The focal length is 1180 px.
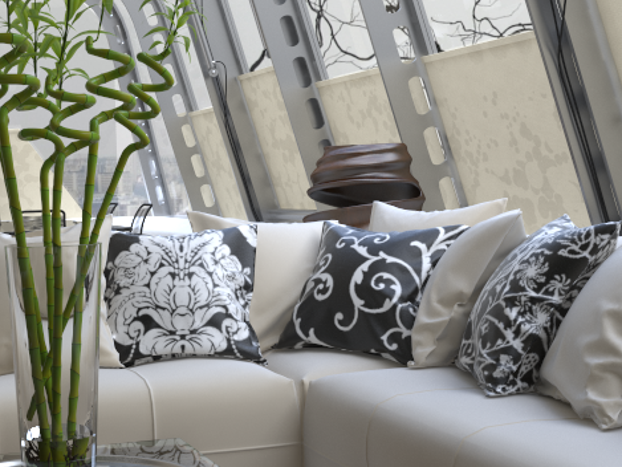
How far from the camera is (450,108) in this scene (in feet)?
21.4

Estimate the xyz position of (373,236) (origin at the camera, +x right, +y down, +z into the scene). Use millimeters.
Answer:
(209, 9, 4050)

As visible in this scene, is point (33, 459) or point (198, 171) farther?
point (198, 171)

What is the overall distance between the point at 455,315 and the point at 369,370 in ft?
1.00

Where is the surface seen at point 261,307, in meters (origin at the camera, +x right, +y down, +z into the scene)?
(-0.17, 0.25, 4.10)

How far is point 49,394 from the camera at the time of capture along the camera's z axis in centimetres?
234

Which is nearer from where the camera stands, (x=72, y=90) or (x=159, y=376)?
(x=159, y=376)

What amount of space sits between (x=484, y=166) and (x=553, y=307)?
3.32m

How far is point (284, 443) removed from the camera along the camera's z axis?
11.9 feet

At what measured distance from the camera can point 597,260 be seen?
3.14 meters

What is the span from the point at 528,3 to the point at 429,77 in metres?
1.52

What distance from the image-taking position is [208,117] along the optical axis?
1039 cm

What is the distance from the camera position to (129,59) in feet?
8.03

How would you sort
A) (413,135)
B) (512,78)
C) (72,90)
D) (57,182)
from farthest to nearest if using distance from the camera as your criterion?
1. (72,90)
2. (413,135)
3. (512,78)
4. (57,182)

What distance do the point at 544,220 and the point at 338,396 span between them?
2925mm

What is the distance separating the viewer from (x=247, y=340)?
387 cm

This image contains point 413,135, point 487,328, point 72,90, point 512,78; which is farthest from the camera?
point 72,90

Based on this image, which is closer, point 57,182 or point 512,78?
point 57,182

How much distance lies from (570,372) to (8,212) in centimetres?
1046

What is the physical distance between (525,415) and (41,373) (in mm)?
1205

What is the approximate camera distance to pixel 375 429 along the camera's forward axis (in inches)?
125

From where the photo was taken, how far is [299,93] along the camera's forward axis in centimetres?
803

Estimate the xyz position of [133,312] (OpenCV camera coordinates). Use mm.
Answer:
(-581, 259, 3841)
